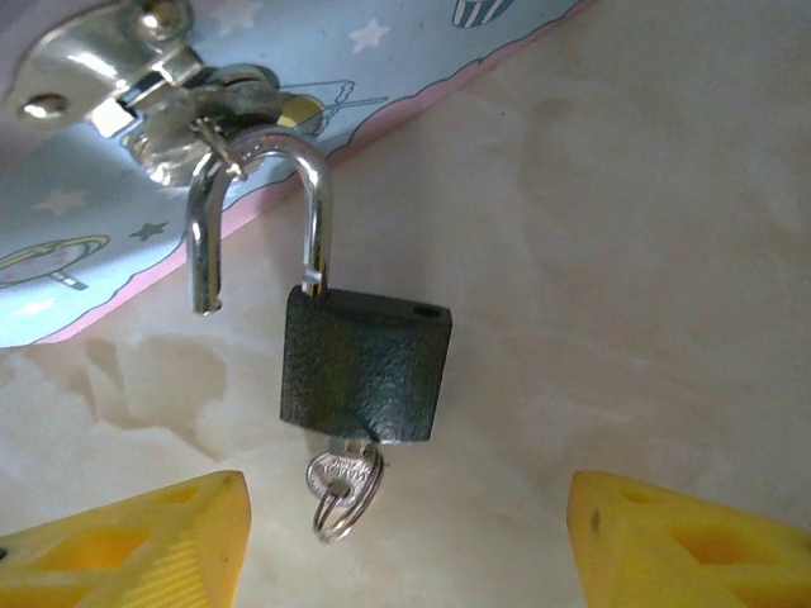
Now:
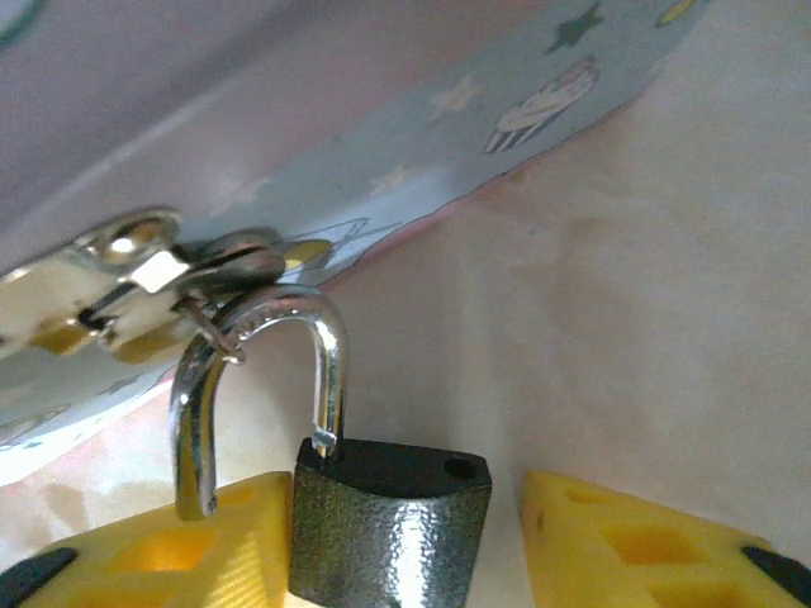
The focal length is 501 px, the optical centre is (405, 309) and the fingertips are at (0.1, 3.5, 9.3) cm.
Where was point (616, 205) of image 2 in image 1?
[579, 88]
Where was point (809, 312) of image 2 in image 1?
[751, 182]
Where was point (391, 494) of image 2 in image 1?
[366, 323]
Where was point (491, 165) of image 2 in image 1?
[463, 45]
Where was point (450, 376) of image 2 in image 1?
[428, 242]
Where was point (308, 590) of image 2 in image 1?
[296, 416]
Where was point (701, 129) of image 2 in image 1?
[656, 17]
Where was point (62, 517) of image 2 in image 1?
[99, 366]
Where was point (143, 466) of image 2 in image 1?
[166, 323]
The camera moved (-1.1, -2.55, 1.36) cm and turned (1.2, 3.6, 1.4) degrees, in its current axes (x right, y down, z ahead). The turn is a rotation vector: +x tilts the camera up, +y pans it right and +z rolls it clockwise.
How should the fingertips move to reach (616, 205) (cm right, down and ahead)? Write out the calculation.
In image 1: (579, 88)
Lens distortion: small
Without the rotation = (579, 88) rotated by (-1.2, -3.6, -1.4) degrees = (538, 101)
Parallax in y = 101 - 205 = -104 px
Pixels from centre = 101 - 309 = -208 px
Depth = (focal length * move down - pixels from centre * move ahead) / parallax = (501 * (-2.55) - (-208) * 1.36) / (-104) = (-1277.55 - (-282.88)) / (-104) = -994.67 / (-104) = 9.6 cm
Right of the camera = (x - centre x) * depth / focal length = (616 - 405) * 9.6 / 501 = 4.0 cm
Down from the camera = (y - centre y) * depth / focal length = (205 - 309) * 9.6 / 501 = -2.0 cm
From the fingertips = (right, down, depth) - fingertips = (4.0, -2.0, 9.6) - (0.1, 3.5, 9.3) = (3.9, -5.5, 0.3) cm
If I closed now, would that point be between the fingertips? no
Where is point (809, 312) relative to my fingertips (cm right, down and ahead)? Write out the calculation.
In image 1: (751, 182)
Lens distortion: small
Without the rotation = (751, 182) rotated by (-1.2, -3.6, -1.4) degrees = (702, 190)
Parallax in y = 190 - 312 = -122 px
Pixels from centre = 190 - 309 = -119 px
Depth = (focal length * move down - pixels from centre * move ahead) / parallax = (501 * (-2.55) - (-119) * 1.36) / (-122) = (-1277.55 - (-161.84)) / (-122) = -1115.71 / (-122) = 9.1 cm
Right of the camera = (x - centre x) * depth / focal length = (809 - 405) * 9.1 / 501 = 7.3 cm
Down from the camera = (y - centre y) * depth / focal length = (312 - 309) * 9.1 / 501 = 0.1 cm
From the fingertips = (right, down, depth) - fingertips = (7.3, 0.1, 9.1) - (0.1, 3.5, 9.3) = (7.2, -3.4, -0.2) cm
If I closed now, would that point be between the fingertips? no
